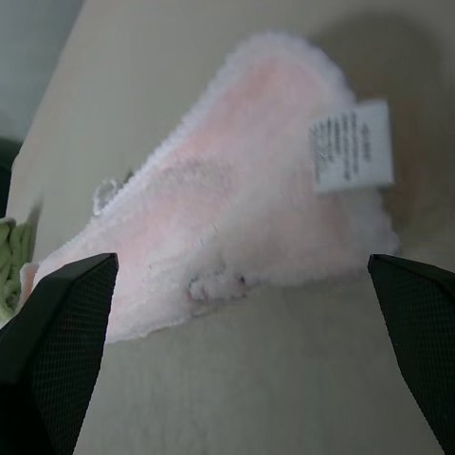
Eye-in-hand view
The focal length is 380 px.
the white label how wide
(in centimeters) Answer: 2.2 cm
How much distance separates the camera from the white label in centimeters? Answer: 10.2 cm
